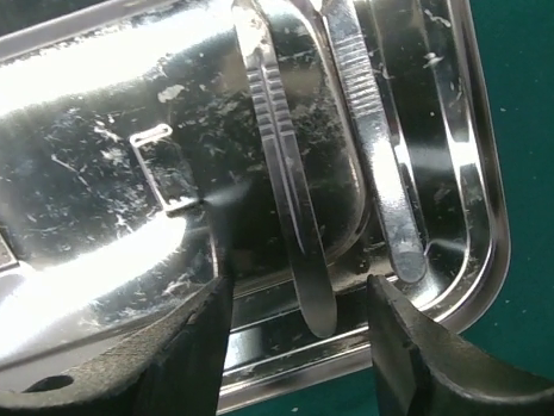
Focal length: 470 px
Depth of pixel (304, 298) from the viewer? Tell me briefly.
Pixel (304, 298) has a depth from the camera of 0.158 m.
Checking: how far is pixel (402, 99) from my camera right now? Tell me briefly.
The depth at pixel (402, 99) is 0.136 m.
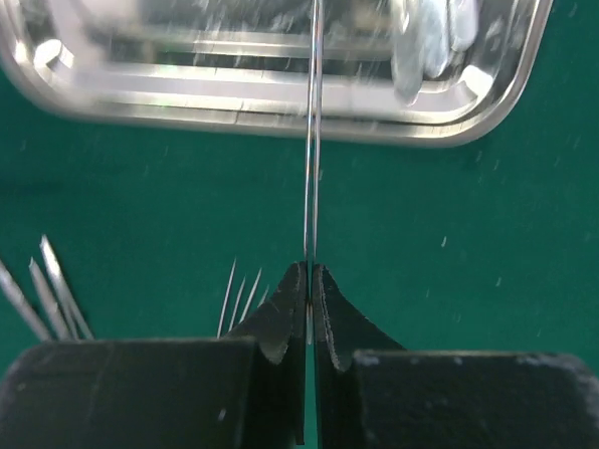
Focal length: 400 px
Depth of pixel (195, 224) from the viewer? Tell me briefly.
Pixel (195, 224) has a depth from the camera of 0.237 m.
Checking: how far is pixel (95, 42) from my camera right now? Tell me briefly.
The depth at pixel (95, 42) is 0.193 m.
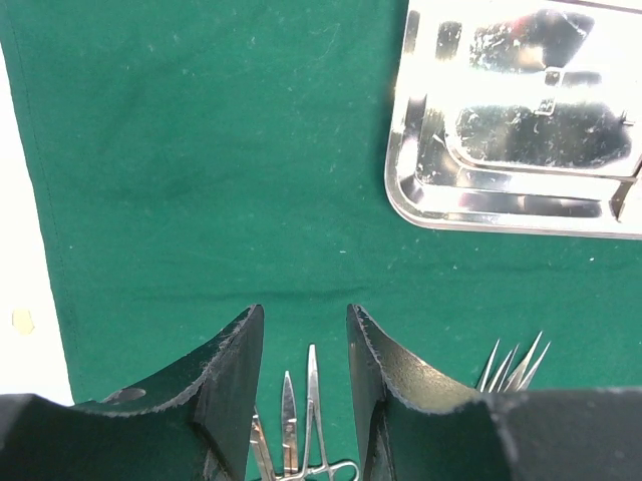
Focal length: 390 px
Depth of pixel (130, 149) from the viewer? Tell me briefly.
Pixel (130, 149) has a depth from the camera of 0.205 m.
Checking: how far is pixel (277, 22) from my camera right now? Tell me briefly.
The depth at pixel (277, 22) is 0.194 m.
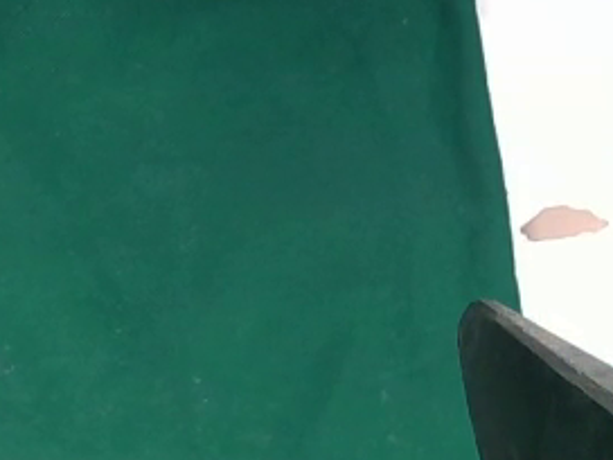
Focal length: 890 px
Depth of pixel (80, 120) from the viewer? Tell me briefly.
Pixel (80, 120) has a depth from the camera of 0.199 m.
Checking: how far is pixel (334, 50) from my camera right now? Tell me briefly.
The depth at pixel (334, 50) is 0.192 m.
